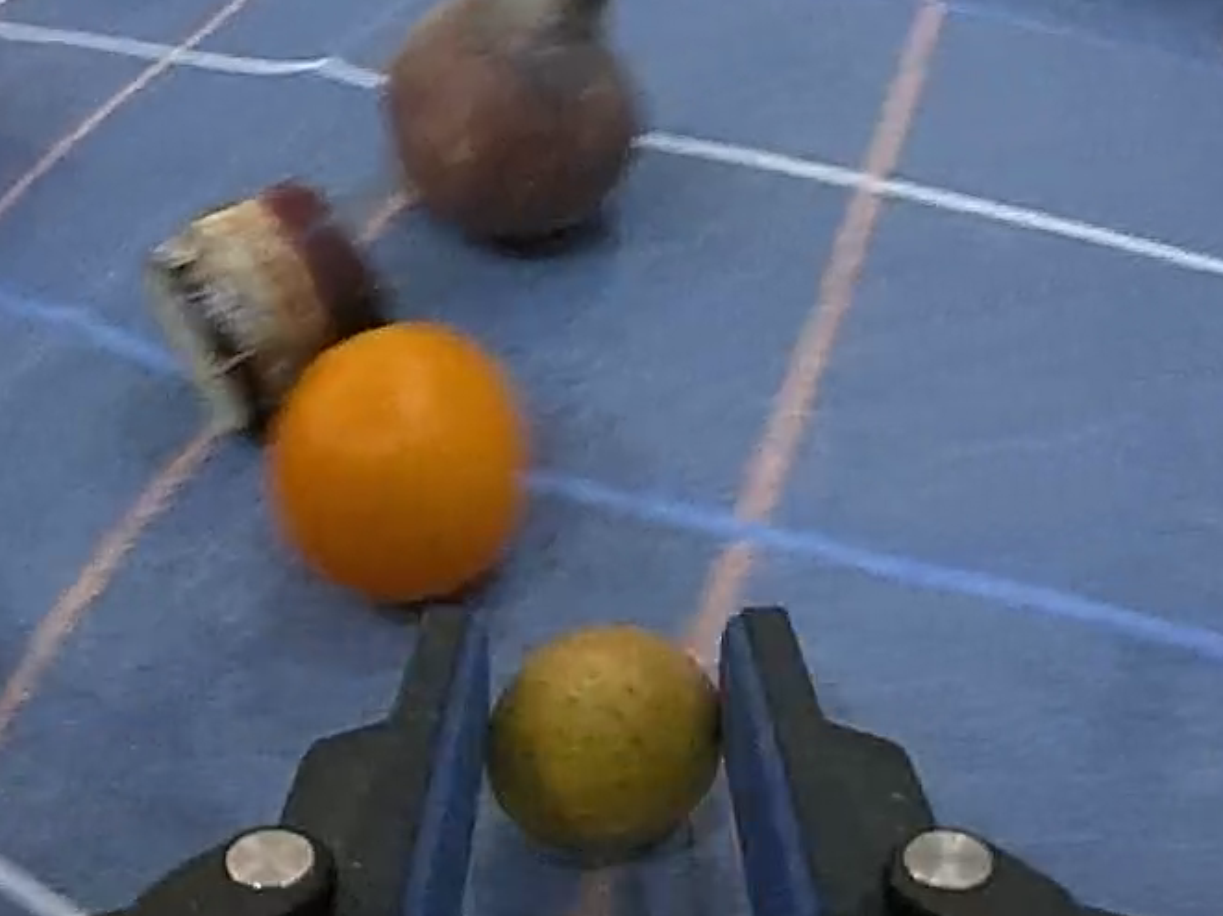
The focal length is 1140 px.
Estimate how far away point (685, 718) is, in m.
0.115
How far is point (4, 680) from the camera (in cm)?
14.8
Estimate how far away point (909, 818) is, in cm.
8.4
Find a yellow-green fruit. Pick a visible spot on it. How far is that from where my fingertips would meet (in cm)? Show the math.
Where the fingertips would meet: pixel (603, 662), depth ≈ 12.9 cm
Yellow-green fruit: pixel (605, 715), depth ≈ 11.3 cm
Forward = object depth - fingertip depth = 11.3 - 12.9 = -1.6 cm
Right of the fingertips ≈ 0.0 cm
Down from the fingertips ≈ 0.1 cm
Total distance = sqrt(forward^2 + right^2 + down^2) = sqrt((-1.6)^2 + 0.0^2 + 0.1^2) = 1.6 cm
